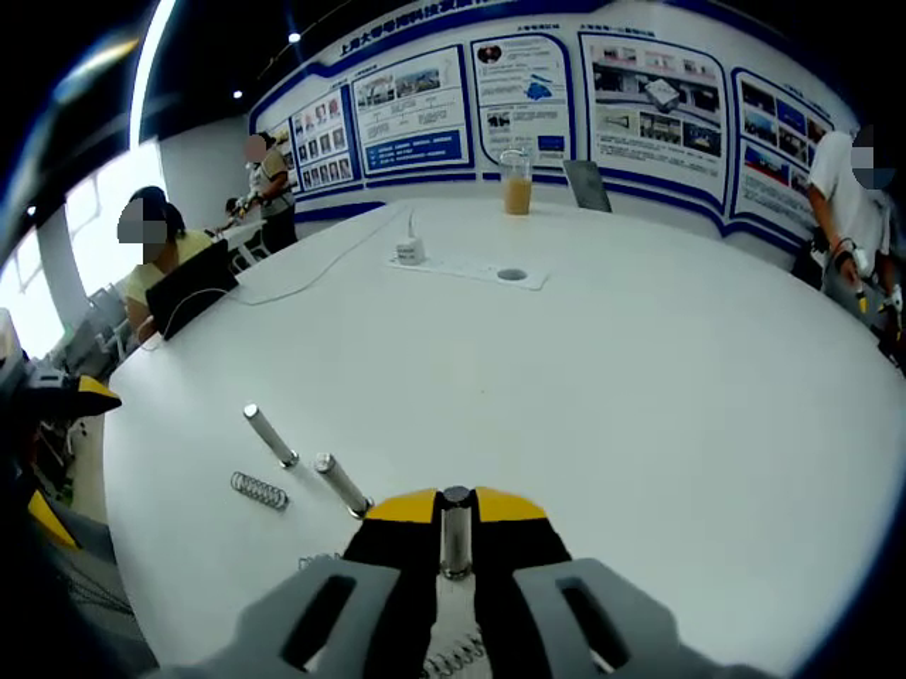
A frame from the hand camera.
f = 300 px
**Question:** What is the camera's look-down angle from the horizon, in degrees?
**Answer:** about 36 degrees

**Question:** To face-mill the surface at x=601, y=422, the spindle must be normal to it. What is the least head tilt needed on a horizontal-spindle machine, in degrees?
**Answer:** about 90 degrees

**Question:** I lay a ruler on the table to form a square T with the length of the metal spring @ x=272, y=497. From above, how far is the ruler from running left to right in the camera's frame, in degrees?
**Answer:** about 76 degrees

